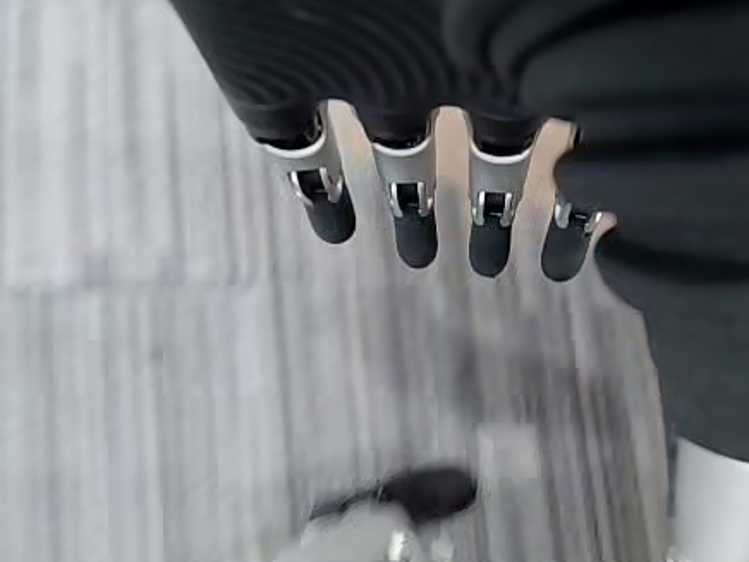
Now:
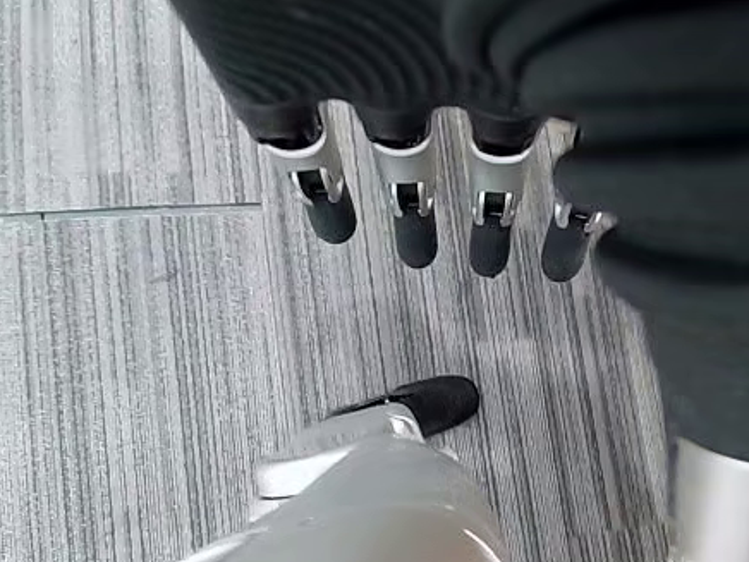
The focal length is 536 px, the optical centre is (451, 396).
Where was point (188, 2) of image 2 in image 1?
on the gripper
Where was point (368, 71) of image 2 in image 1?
on the gripper
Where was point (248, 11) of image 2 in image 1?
on the gripper
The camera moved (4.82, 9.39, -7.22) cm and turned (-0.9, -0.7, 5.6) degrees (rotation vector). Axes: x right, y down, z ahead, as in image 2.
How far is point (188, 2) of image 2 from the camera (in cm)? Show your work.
Match in image 1: it moves with the camera, so can't triangulate
Depth ≈ 6.9 cm
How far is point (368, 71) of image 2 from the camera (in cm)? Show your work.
Match in image 1: it moves with the camera, so can't triangulate
Depth ≈ 7.4 cm
